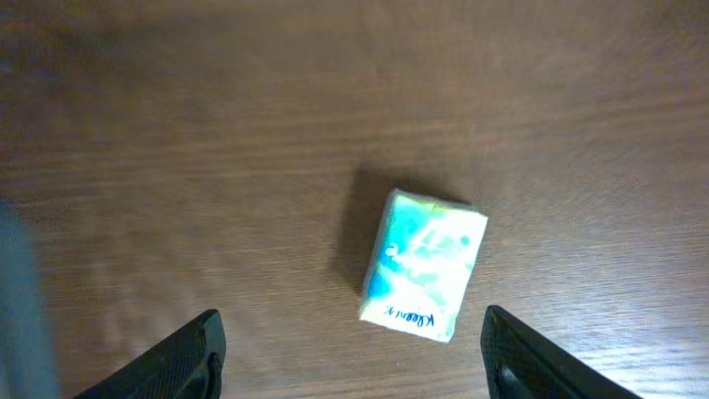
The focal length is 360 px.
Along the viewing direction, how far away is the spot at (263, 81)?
8.6 inches
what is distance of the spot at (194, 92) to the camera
8.8 inches
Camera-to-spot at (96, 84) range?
8.9 inches
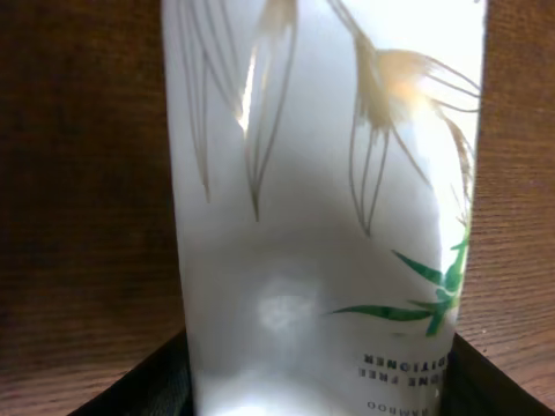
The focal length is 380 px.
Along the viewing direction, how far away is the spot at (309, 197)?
2.7 inches
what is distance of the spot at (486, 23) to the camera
3.9 inches
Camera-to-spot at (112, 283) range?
3.5 inches
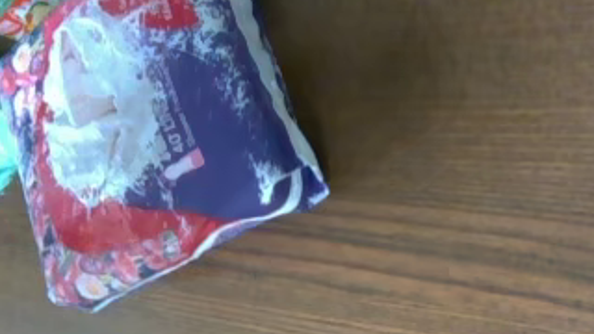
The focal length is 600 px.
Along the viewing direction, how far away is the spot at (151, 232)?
8.9 inches
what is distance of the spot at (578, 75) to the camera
8.6 inches
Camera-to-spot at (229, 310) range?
10.6 inches
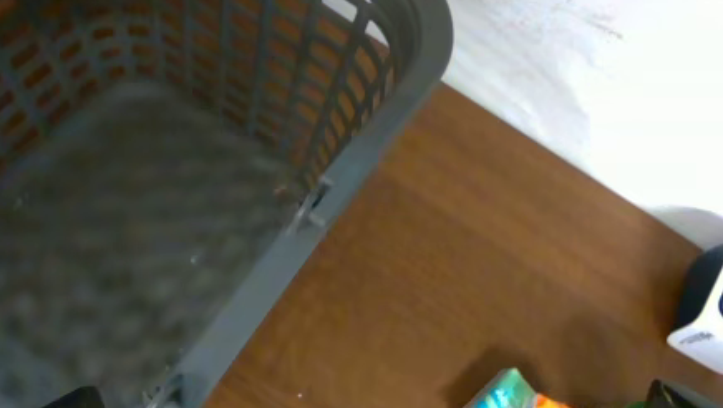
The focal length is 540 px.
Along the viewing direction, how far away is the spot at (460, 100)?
25.4 inches
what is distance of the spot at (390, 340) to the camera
19.9 inches
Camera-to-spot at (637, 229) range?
24.5 inches
